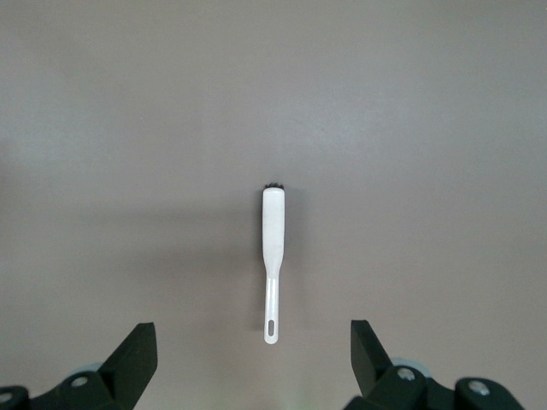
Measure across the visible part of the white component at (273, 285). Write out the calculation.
Real span ~ 29.4 cm
Endpoints: (273, 187), (273, 343)
Apparent span = 343 - 187 = 156 px
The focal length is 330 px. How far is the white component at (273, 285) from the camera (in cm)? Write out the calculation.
Depth = focal length * real span / apparent span = 330 * 29.4 / 156 = 62.2 cm
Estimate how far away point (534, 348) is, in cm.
67.2
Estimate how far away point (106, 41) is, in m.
0.59
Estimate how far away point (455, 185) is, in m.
0.62
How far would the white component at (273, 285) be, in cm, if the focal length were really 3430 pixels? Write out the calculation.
Depth = focal length * real span / apparent span = 3430 * 29.4 / 156 = 646.4 cm
